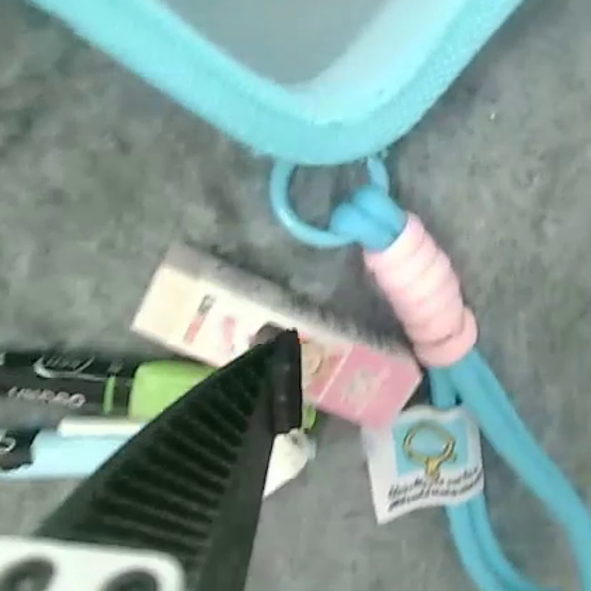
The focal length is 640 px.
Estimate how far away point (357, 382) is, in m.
0.147
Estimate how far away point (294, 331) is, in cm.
13.6
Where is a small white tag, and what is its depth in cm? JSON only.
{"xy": [426, 456], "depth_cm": 16.7}
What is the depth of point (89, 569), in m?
0.071
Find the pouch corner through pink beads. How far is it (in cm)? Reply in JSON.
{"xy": [420, 282], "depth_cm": 14.1}
